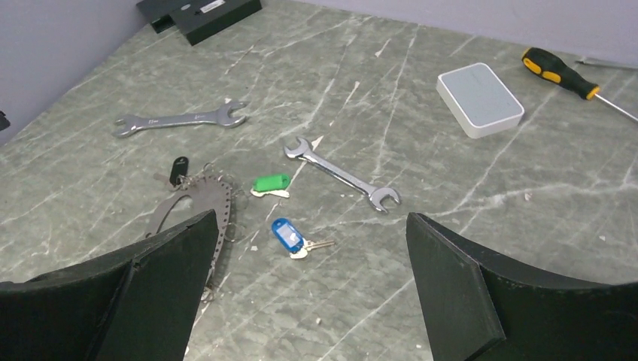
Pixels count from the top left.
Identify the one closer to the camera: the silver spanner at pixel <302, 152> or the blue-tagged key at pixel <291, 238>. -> the blue-tagged key
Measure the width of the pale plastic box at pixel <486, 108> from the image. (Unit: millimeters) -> about 76 millimeters
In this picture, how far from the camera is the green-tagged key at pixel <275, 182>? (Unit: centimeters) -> about 42.2 centimeters
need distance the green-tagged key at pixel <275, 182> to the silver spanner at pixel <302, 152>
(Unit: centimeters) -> about 5.4 centimeters
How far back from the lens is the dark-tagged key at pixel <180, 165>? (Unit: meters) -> about 0.462 meters
